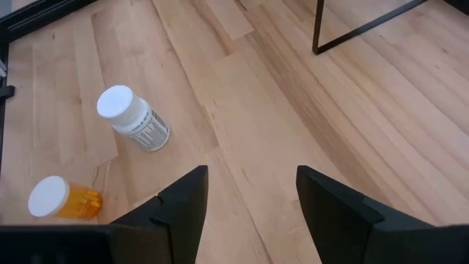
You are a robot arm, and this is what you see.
The width of the white bottle is 1.8in.
Seen from the camera, the white bottle lies at a depth of 10.2in.
From the white bottle seen at <126, 110> to the white cap seen at <51, 191> it is 4.9in.
